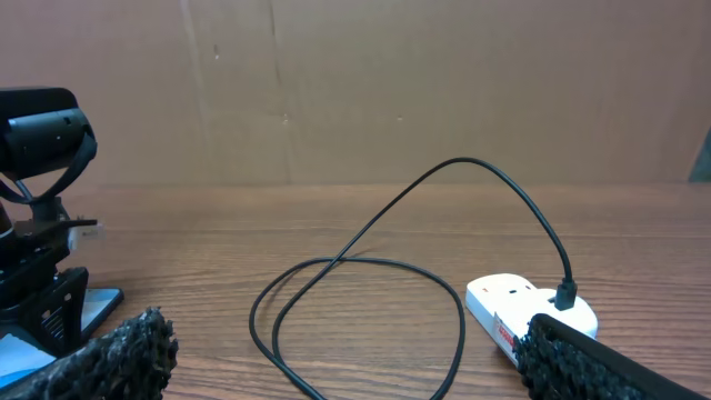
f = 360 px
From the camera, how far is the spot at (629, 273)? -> approximately 38.6 centimetres
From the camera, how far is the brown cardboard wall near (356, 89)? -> approximately 57.6 centimetres
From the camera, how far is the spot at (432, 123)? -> approximately 58.8 centimetres
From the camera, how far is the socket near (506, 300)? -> approximately 28.7 centimetres
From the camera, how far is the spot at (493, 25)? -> approximately 51.8 centimetres
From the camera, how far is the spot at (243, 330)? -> approximately 34.0 centimetres
